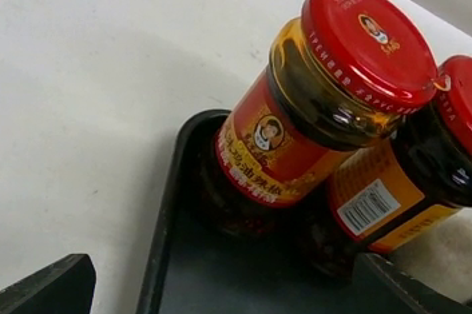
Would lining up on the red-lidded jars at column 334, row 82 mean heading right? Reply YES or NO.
YES
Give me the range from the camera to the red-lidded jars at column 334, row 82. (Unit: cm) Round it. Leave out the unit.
20
